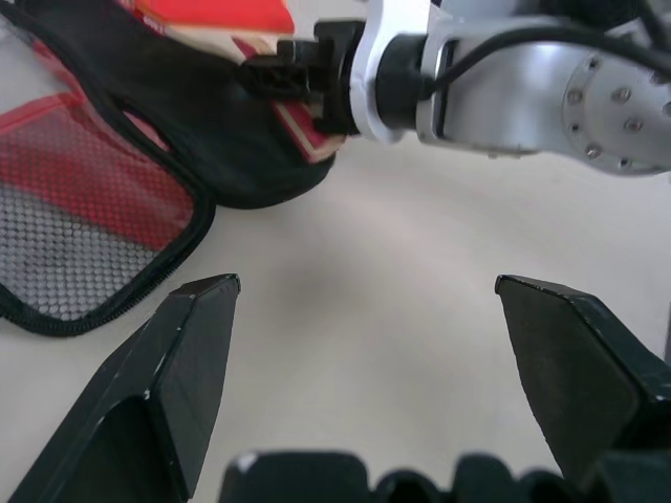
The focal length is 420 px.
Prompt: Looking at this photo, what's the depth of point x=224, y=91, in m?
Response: 0.274 metres

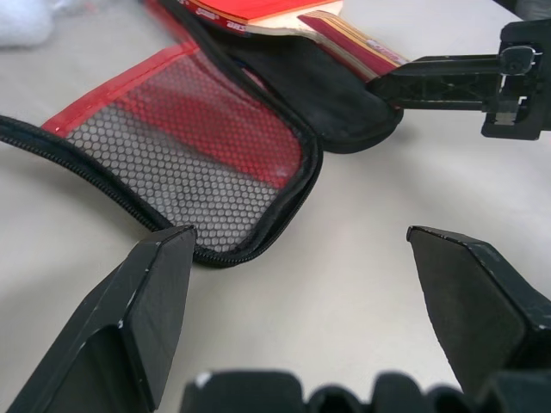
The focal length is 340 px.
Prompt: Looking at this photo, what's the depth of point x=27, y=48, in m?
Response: 0.195 metres

